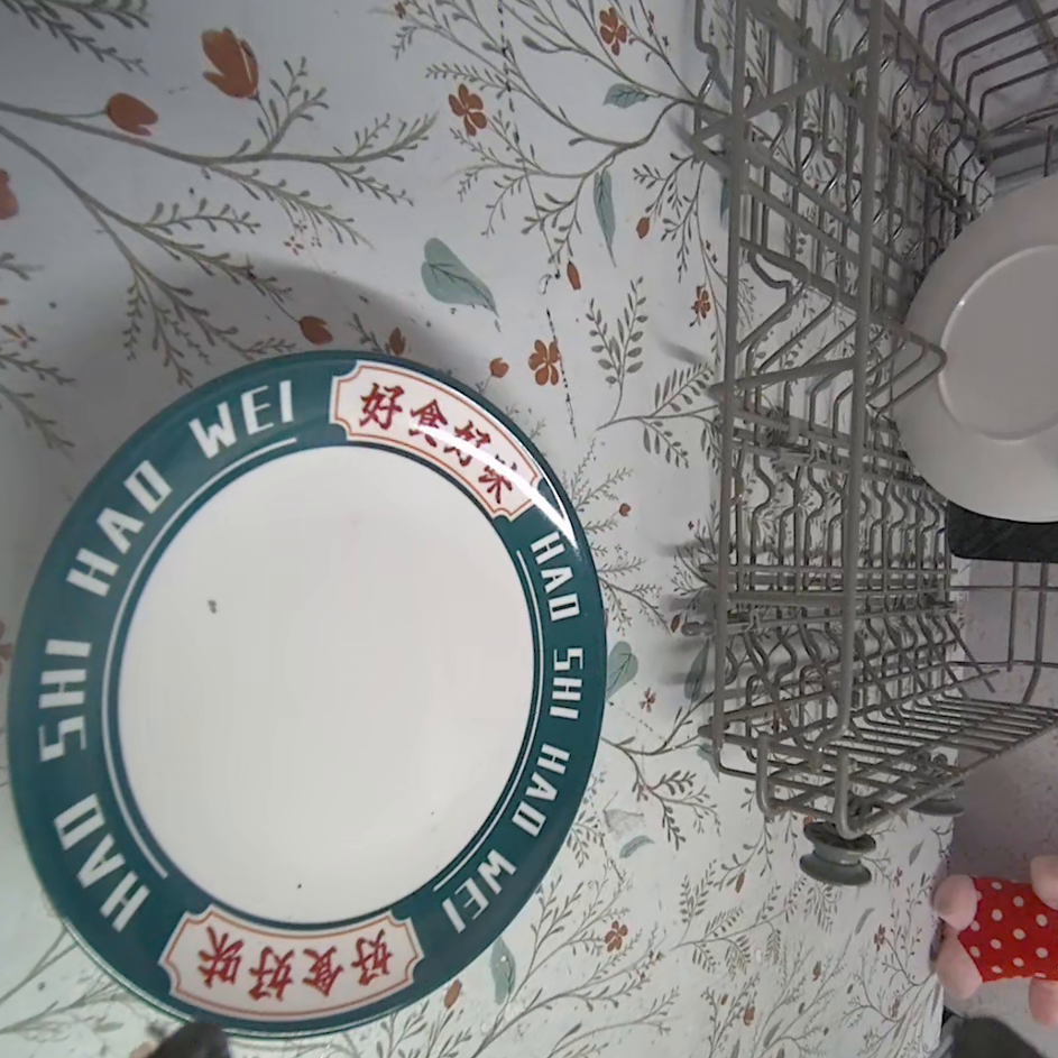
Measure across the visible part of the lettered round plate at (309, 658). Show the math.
True size ≈ 16.7 cm
Opposite edges: (26, 605), (585, 780)
Apparent size = √((585 - 26)² + (780 - 605)²) = 586 px
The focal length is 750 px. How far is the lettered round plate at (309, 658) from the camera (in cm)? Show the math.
Depth = focal length × true size / apparent size = 750 × 16.7 / 586 = 21.4 cm
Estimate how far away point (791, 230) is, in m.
0.38
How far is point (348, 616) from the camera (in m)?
0.22
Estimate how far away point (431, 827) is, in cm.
24.0
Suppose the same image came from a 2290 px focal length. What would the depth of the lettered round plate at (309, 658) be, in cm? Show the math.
Depth = focal length × true size / apparent size = 2290 × 16.7 / 586 = 65.3 cm
